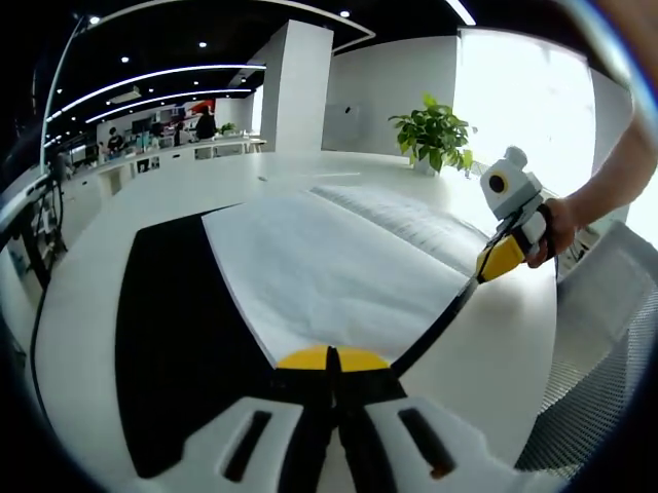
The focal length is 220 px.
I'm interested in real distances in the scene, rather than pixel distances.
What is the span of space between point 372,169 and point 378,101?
278.1 cm

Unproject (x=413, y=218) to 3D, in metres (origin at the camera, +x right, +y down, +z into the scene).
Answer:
(0.120, -0.042, 0.300)

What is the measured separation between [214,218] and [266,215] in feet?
0.255

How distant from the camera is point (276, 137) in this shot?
2503mm

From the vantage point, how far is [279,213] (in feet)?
0.953

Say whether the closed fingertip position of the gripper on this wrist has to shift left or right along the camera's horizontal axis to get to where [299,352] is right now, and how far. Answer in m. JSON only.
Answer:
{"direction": "left", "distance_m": 0.020}

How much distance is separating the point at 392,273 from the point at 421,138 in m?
0.822

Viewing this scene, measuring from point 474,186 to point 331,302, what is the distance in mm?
1013

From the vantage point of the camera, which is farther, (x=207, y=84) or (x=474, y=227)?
(x=207, y=84)

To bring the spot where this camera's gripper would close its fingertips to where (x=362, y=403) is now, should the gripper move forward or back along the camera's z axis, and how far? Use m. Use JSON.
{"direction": "back", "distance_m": 0.056}

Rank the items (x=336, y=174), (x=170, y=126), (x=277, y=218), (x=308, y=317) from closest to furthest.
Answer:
(x=308, y=317) → (x=277, y=218) → (x=336, y=174) → (x=170, y=126)

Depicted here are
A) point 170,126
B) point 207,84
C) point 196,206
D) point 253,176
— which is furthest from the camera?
point 207,84

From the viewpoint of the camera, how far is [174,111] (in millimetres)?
3071

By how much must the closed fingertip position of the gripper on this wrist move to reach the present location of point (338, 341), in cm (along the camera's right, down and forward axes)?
(0.1, 0.2, 1.3)

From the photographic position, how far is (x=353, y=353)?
0.326ft

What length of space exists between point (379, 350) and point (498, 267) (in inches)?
4.85

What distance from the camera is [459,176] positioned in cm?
107.0

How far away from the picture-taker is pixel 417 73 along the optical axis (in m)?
2.039

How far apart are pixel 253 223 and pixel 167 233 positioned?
12.6 centimetres

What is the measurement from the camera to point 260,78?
4.731 meters

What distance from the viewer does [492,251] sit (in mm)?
151

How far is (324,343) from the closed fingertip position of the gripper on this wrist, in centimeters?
1.4

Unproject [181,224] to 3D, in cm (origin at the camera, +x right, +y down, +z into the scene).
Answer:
(-21.4, -3.2, 25.3)

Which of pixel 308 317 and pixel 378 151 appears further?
pixel 378 151

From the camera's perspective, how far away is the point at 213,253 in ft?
0.663

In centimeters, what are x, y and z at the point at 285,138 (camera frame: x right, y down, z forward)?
(-62.1, -144.9, 258.1)

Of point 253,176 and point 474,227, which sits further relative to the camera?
point 253,176
